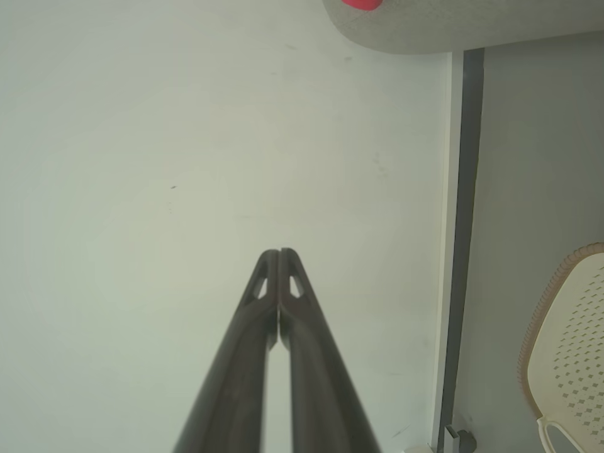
need distance the point at (531, 65) to the point at (250, 68)
In m, please. Number only.
Answer: 0.410
Is the camera more than 0.4 m away from the point at (250, 68)? Write 1 for yes and 0 for no.
Answer: 1
How much distance separates the camera from the point at (487, 345) in m? Number only.
Answer: 0.591
Could you work out the distance between the point at (107, 128) and the point at (355, 224) in m? Number only.
Answer: 0.453
Guess how far the point at (531, 65) is from the lens. In m, please. Number only.
Answer: 0.458
